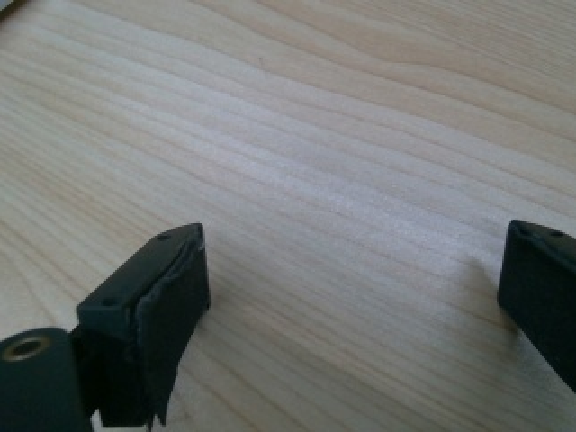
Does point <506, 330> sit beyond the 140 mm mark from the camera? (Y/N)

N.

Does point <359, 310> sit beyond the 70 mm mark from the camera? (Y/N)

Y.

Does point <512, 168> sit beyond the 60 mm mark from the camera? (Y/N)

Y.

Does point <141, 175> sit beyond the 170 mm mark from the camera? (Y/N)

N.

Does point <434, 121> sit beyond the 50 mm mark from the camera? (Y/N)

Y.

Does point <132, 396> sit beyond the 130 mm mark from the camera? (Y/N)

N.

